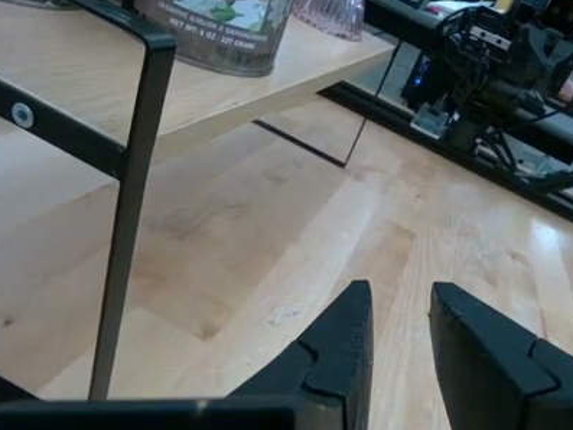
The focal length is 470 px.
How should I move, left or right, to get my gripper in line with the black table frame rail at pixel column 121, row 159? left
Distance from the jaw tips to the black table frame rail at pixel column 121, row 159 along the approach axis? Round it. 3 centimetres
